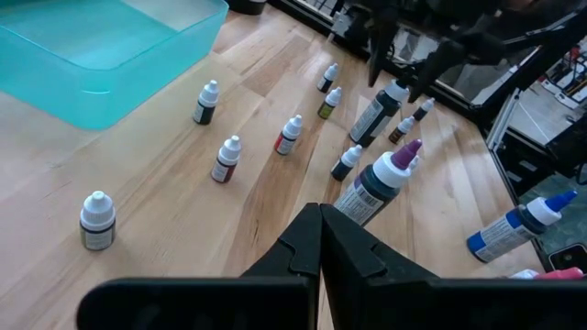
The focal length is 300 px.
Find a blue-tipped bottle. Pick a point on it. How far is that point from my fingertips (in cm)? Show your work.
Where the fingertips would meet: pixel (323, 220), depth ~ 11.0 cm
Blue-tipped bottle: pixel (525, 223), depth ~ 31.2 cm
Ahead = object depth - fingertip depth = 31.2 - 11.0 = 20.2 cm
Right of the fingertips ~ 23.3 cm
Down from the fingertips ~ 3.9 cm
Total distance = sqrt(ahead**2 + right**2 + down**2) = sqrt(20.2**2 + 23.3**2 + 3.9**2) = 31.1 cm
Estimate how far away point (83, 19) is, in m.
0.34
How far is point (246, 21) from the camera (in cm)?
54.6
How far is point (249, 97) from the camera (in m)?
0.38
